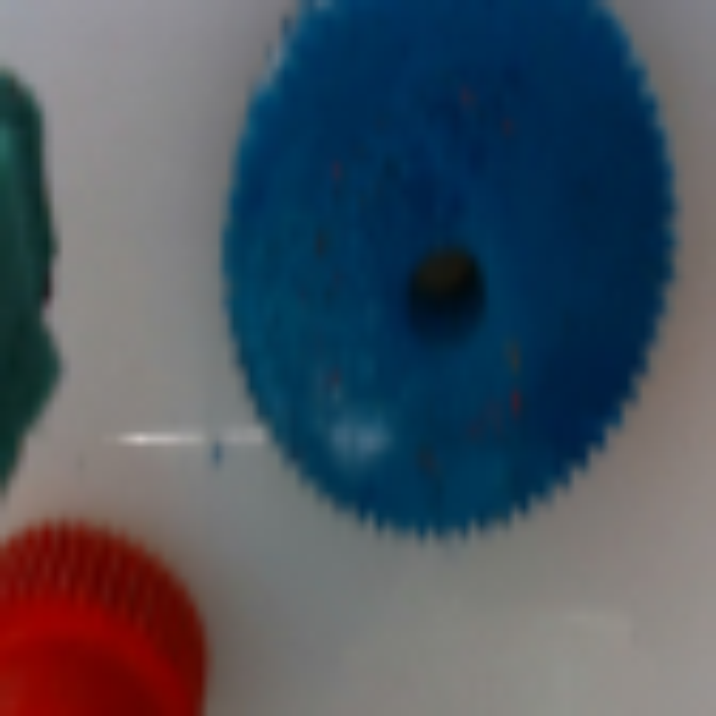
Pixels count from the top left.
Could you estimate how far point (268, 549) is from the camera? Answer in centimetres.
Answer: 33.5cm
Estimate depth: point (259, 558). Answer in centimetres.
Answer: 33.7cm
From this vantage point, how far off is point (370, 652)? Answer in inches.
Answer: 13.9in
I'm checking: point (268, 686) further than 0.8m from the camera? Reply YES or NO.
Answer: NO
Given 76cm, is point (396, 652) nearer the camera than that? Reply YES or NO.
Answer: YES
